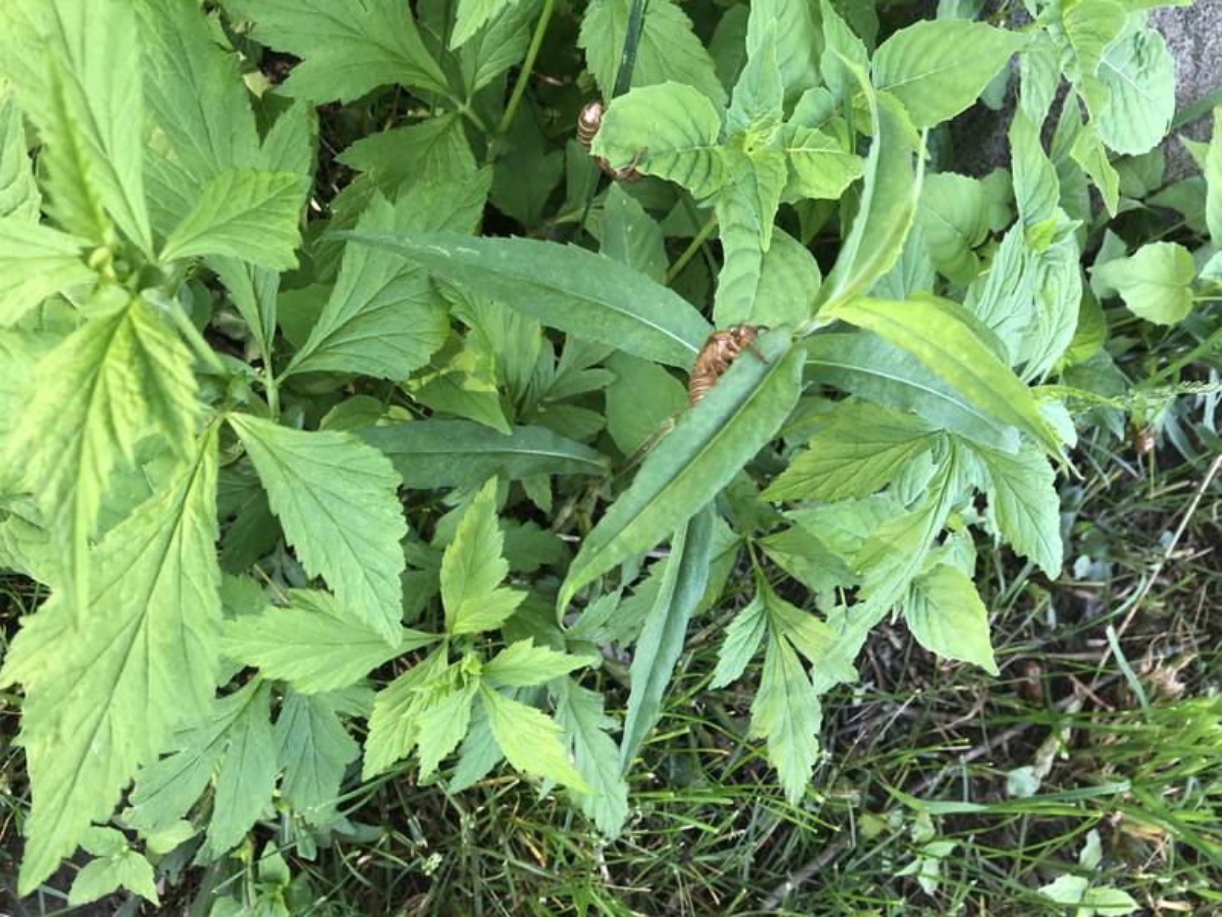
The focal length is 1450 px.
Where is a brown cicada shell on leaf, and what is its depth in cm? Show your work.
Position in the image: (588, 139)
Opposite edges: (582, 109), (628, 181)
Size in pixels = √((628 − 582)² + (181 − 109)²) = 85 px
Actual size ≈ 2.7 cm
Distance from the camera = focal length × actual size / size in pixels = 1450 × 2.7 / 85 = 46.1 cm
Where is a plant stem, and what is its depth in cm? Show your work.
Position in the image: (188, 330)
Opposite edges: (156, 292), (226, 375)
Size in pixels = √((226 − 156)² + (375 − 292)²) = 109 px
Actual size ≈ 2.6 cm
Distance from the camera = focal length × actual size / size in pixels = 1450 × 2.6 / 109 = 34.6 cm
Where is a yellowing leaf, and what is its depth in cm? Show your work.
Position in the image: (100, 417)
Opposite edges: (66, 598), (145, 304)
Size in pixels = √((145 − 66)² + (598 − 304)²) = 304 px
Actual size ≈ 6.5 cm
Distance from the camera = focal length × actual size / size in pixels = 1450 × 6.5 / 304 = 31.0 cm
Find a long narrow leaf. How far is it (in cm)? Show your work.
Position in the image: (562, 291)
Opposite edges: (349, 233), (706, 336)
Size in pixels = √((706 − 349)² + (336 − 233)²) = 372 px
Actual size ≈ 10.5 cm
Distance from the camera = focal length × actual size / size in pixels = 1450 × 10.5 / 372 = 40.9 cm
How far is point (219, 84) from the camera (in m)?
0.42
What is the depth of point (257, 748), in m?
0.49
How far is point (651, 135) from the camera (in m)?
0.43
